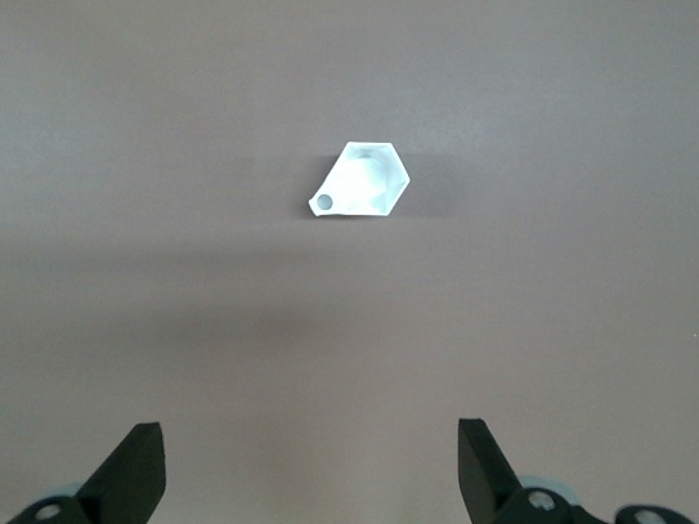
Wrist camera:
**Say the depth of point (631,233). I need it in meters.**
0.617 metres

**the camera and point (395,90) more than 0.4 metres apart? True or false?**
true

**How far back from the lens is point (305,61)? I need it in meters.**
0.590 metres

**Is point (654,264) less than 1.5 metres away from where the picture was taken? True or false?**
true

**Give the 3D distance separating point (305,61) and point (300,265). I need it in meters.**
0.250 metres

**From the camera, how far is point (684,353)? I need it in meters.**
0.643 metres

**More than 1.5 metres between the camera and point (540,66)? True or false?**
false

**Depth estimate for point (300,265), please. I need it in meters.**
0.634 metres

